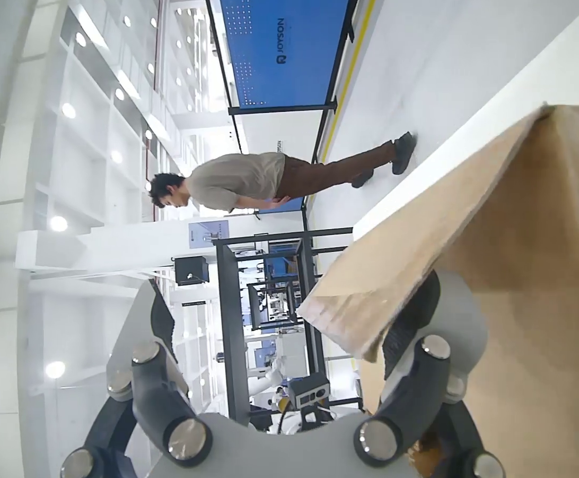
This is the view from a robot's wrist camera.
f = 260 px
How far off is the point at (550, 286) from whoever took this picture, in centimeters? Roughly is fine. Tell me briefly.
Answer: From where the picture was taken, the point at (550, 286) is about 9 cm away.
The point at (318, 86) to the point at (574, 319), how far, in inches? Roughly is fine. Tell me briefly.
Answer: As the crow flies, the point at (318, 86) to the point at (574, 319) is 118 in.
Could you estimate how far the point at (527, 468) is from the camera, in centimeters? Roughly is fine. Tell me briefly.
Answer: Along the camera's viewing axis, the point at (527, 468) is 10 cm out.
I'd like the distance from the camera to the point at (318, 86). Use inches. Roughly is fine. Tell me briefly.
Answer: From the viewpoint of this photo, the point at (318, 86) is 104 in away.
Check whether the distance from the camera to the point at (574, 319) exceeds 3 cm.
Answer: Yes
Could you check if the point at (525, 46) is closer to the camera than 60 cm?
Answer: No
